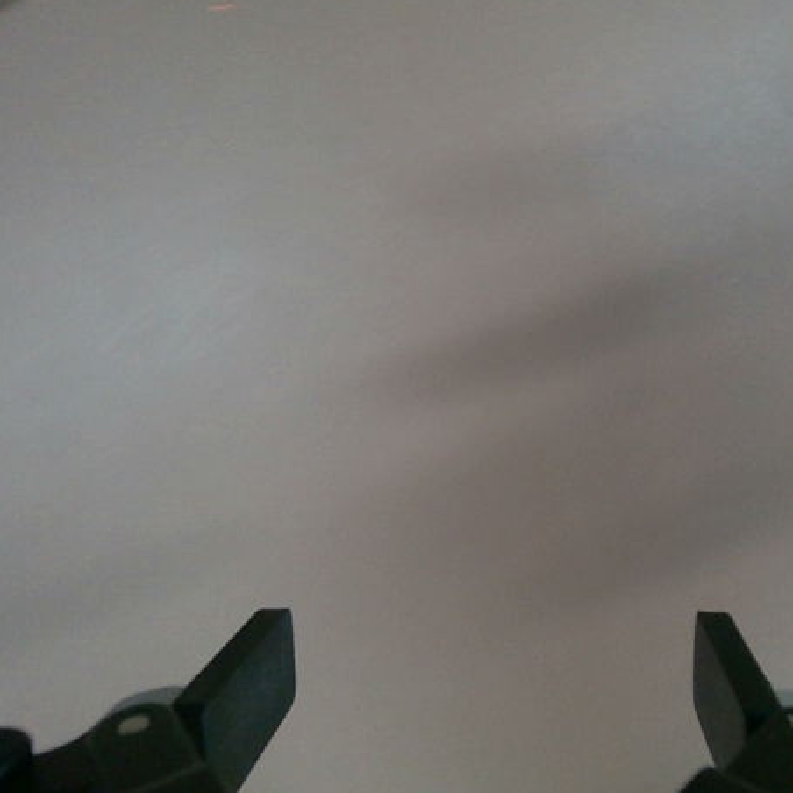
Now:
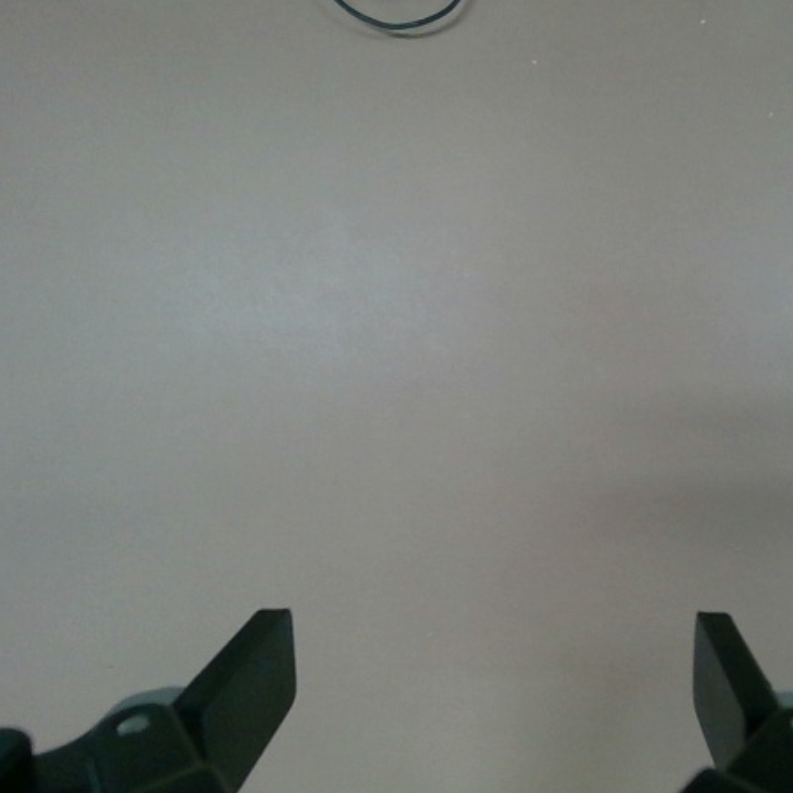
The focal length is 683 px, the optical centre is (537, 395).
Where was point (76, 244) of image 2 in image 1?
out of view
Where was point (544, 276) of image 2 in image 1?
[375, 357]
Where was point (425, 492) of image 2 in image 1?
[320, 712]
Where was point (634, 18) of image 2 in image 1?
out of view
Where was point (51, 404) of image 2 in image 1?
out of view
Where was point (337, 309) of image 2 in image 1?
[63, 524]
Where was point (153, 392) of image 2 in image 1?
out of view
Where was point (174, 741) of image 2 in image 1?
on the gripper
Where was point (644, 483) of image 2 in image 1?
[615, 579]
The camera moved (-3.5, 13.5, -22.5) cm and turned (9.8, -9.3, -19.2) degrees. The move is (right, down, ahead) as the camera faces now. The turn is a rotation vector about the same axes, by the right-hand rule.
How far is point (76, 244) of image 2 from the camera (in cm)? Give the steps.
Same point in image 1: out of view, so can't triangulate
Depth by eye ≈ 61.7 cm
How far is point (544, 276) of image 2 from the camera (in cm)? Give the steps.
Same point in image 1: (375, 357)
Lens distortion: small
Without the rotation = (375, 357) rotated by (-9.8, 9.3, 19.2) degrees = (489, 440)
Disparity in y = 440 - 276 = 164 px
Pixels from centre = 440 - 395 = 45 px
Depth = (focal length × move down - pixels from centre × move ahead) / disparity = (683 × 13.5 - 45 × (-22.5)) / 164 = (9220.5 - (-1012.5)) / 164 = 10233 / 164 = 62.4 cm
